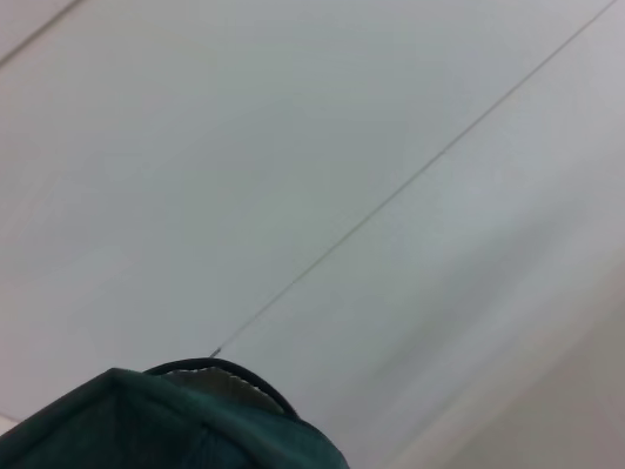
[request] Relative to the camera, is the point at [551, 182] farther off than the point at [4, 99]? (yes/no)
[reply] Yes
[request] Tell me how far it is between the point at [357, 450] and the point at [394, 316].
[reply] 12.9 inches
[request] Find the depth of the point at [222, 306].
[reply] 24.3 inches
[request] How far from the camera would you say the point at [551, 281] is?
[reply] 46.3 inches
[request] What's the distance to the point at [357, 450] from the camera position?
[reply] 43.3 inches
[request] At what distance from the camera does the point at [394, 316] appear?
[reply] 34.1 inches
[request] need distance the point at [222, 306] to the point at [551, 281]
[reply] 28.6 inches
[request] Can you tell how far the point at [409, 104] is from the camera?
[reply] 23.8 inches
